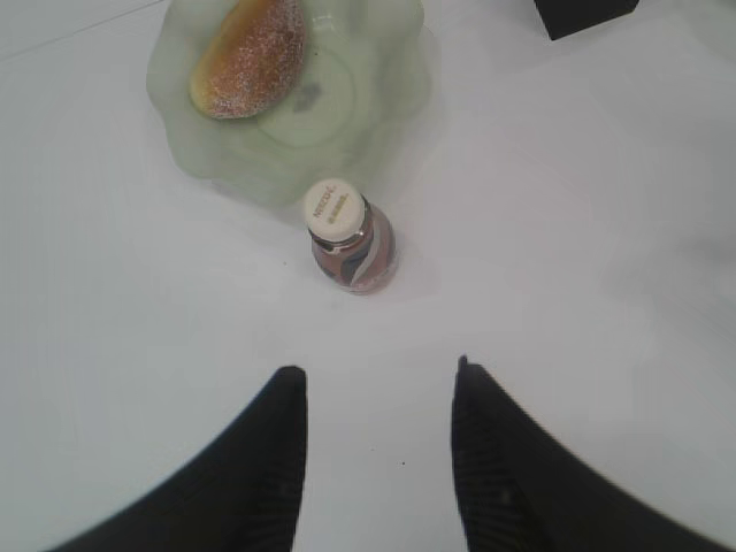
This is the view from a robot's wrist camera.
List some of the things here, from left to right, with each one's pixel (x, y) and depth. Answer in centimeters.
- brown bread roll: [255, 59]; 42.7 cm
- small glass jar: [353, 242]; 31.3 cm
- green glass bowl: [365, 75]; 47.9 cm

